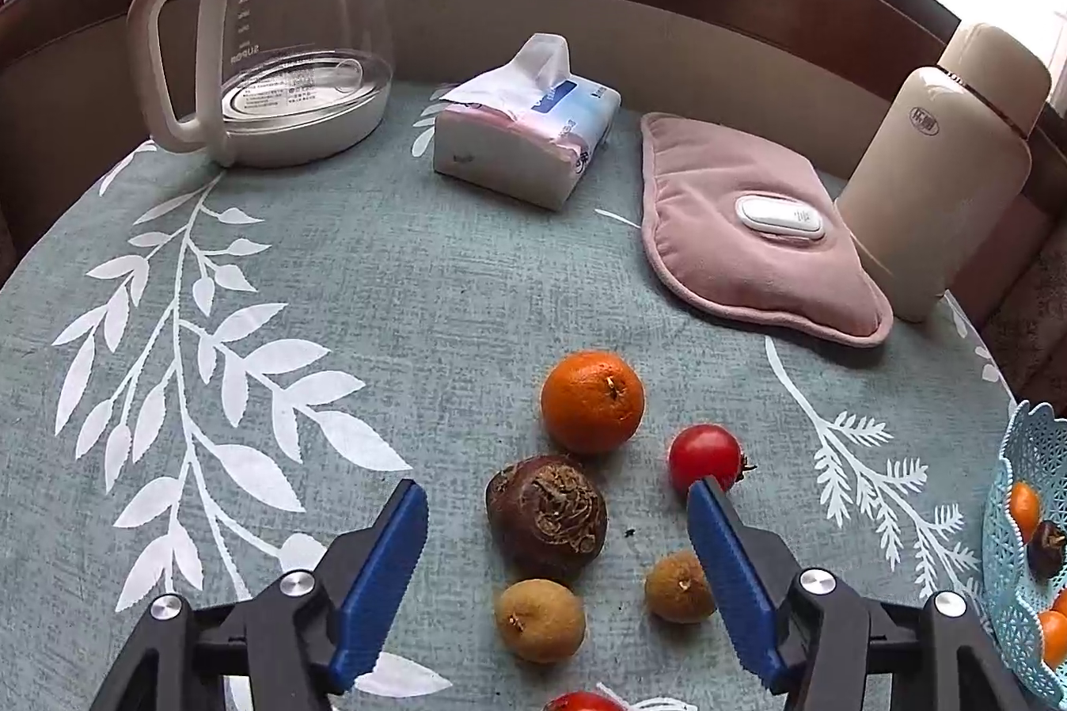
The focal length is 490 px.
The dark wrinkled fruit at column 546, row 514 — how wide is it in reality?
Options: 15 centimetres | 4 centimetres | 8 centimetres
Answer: 4 centimetres
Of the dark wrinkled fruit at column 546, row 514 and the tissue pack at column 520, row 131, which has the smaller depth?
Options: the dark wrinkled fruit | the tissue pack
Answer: the dark wrinkled fruit
